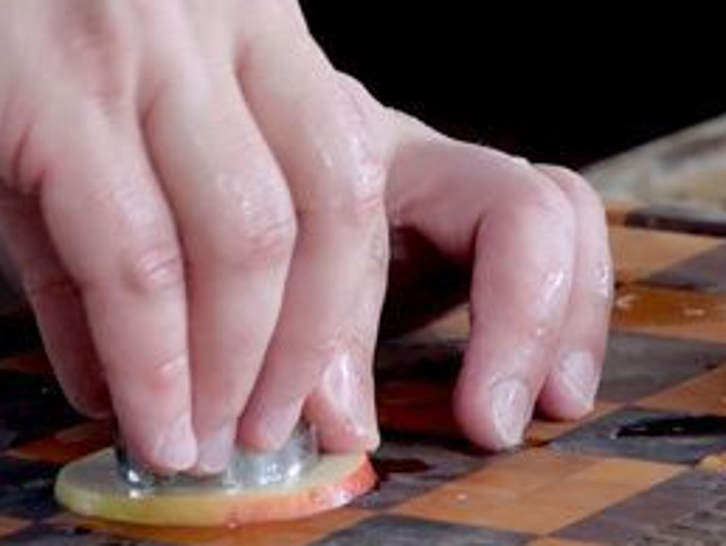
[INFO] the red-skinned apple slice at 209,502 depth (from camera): 120.1 centimeters
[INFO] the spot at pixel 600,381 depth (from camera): 131.1 centimeters
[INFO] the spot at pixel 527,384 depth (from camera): 126.7 centimeters
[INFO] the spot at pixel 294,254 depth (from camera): 121.1 centimeters
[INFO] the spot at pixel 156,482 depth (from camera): 121.2 centimeters
